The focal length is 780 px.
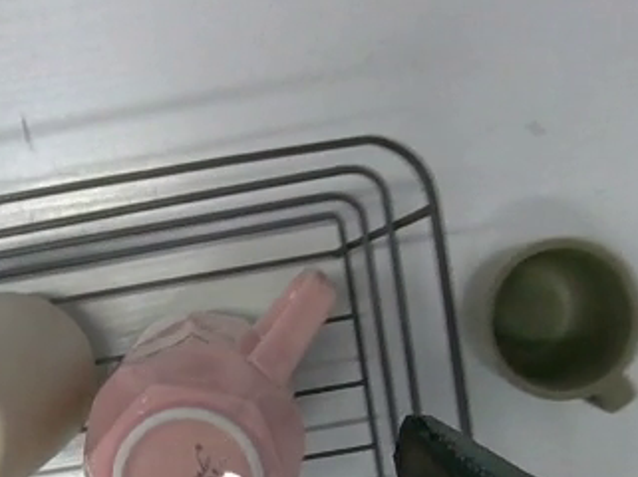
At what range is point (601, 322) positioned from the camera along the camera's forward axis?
1.161 ft

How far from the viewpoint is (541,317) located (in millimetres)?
372

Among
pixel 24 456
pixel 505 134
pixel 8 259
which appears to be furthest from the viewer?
pixel 505 134

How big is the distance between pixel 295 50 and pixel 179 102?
58 millimetres

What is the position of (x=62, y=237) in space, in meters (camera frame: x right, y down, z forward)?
(-0.121, -0.001, 0.360)

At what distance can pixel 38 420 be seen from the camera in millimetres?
262

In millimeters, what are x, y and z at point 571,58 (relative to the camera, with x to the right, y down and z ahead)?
(114, -81, 387)

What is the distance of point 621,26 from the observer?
0.39m

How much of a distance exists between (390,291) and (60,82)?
0.603ft

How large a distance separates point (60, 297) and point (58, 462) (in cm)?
8.1

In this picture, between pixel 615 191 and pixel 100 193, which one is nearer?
pixel 100 193

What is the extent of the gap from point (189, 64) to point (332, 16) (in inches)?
2.72

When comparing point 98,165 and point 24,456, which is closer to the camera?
point 24,456

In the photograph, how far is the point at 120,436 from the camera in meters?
0.23

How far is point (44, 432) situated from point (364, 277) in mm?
168

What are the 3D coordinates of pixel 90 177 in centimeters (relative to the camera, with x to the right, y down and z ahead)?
(-10.8, -2.9, 36.3)

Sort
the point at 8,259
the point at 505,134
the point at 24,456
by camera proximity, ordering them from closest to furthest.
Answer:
1. the point at 24,456
2. the point at 8,259
3. the point at 505,134

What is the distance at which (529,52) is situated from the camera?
0.39 metres

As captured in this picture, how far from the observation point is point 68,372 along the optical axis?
0.989 feet

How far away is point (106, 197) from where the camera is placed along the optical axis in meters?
0.36

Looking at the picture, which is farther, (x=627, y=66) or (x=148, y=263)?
(x=627, y=66)

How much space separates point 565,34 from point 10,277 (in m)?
0.28

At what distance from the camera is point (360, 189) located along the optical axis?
0.38 m
